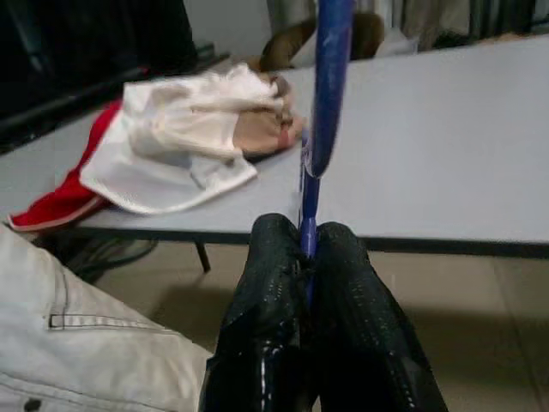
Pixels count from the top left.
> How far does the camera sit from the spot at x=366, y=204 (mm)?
349 millimetres
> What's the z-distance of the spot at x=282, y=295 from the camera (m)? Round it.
0.06 metres
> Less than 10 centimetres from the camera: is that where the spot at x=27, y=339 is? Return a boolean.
false
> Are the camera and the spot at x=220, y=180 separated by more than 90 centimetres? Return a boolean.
false
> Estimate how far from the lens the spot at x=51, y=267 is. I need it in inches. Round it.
10 inches
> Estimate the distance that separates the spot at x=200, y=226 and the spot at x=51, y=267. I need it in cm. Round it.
15 centimetres
